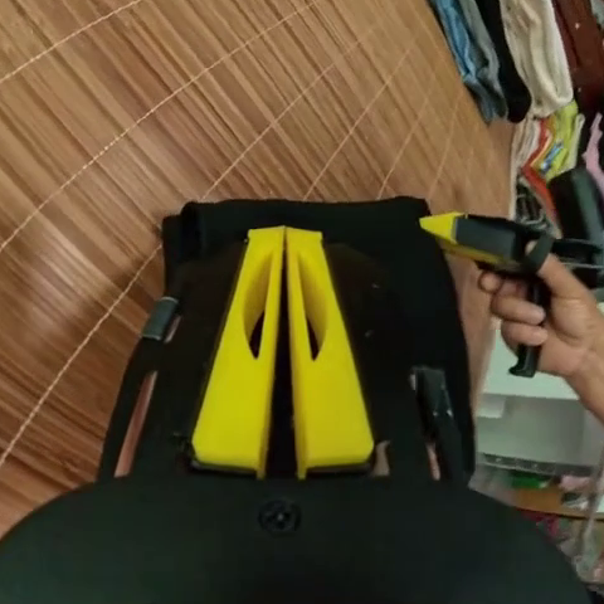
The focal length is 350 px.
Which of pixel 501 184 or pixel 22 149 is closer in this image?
pixel 22 149

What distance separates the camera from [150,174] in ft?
0.546

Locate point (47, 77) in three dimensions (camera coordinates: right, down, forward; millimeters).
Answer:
(-125, -105, 121)

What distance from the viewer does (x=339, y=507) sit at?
2.12 inches

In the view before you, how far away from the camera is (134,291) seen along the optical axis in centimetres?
16.5

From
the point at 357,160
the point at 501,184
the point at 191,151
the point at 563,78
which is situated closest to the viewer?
the point at 191,151

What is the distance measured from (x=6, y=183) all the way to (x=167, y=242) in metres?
0.084

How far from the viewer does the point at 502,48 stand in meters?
0.459

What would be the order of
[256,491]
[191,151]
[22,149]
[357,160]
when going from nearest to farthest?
[256,491], [22,149], [191,151], [357,160]

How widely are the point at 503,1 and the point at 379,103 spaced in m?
0.404

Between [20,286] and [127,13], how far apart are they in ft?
0.535

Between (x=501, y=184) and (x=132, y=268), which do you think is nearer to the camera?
(x=132, y=268)

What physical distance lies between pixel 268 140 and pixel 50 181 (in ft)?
0.466

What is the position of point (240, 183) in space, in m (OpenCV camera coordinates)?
(-0.037, -0.073, 0.207)

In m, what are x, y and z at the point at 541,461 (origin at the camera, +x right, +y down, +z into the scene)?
(1.320, 0.928, 1.642)

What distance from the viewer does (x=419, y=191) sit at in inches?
14.43

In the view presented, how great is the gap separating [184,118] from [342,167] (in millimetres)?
142

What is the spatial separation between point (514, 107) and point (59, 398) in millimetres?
741

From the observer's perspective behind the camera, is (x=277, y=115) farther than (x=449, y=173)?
No

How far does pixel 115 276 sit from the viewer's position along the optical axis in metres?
0.157

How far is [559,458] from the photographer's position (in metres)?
1.577

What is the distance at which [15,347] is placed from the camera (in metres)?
0.125

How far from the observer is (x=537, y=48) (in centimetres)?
41.4
